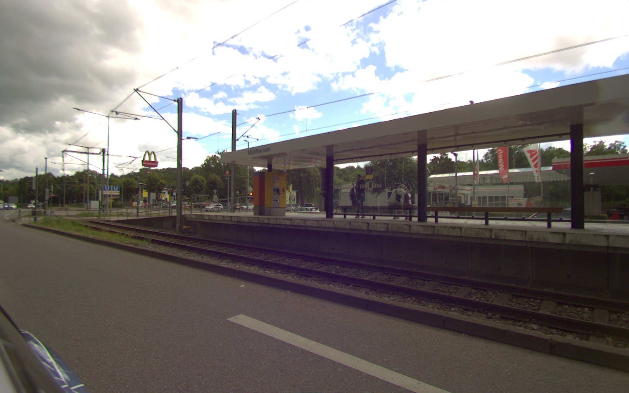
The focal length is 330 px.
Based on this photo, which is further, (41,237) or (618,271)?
(41,237)

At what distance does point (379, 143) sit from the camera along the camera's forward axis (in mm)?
10065

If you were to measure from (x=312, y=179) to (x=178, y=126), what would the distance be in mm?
58486

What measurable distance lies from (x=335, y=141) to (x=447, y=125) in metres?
3.42

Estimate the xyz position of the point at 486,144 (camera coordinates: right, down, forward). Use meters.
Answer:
(5.58, -1.55, 10.32)

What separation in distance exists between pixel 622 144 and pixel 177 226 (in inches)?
3249

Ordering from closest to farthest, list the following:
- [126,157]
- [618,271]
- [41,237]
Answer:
1. [618,271]
2. [41,237]
3. [126,157]

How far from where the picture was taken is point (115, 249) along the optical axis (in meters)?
10.3

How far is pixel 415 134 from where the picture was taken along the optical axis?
8.81 m

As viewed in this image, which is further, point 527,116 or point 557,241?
point 527,116

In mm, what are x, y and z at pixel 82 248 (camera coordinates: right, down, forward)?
(-7613, 1727, 10960)

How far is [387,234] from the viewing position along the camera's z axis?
8.41 m

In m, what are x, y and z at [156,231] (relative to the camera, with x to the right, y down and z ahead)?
(-9.32, 2.12, 19.90)

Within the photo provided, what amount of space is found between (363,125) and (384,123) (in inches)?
26.0

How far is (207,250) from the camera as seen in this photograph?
11.6 metres

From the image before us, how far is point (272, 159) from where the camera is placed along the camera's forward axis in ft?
44.2

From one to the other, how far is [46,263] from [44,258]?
1.10 metres

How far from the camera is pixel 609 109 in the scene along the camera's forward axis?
257 inches

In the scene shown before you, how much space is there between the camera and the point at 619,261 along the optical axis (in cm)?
593

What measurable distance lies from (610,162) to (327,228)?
32.5 metres

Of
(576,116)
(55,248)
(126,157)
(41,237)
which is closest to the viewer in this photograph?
(576,116)

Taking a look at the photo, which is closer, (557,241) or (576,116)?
(557,241)

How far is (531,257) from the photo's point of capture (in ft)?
22.3
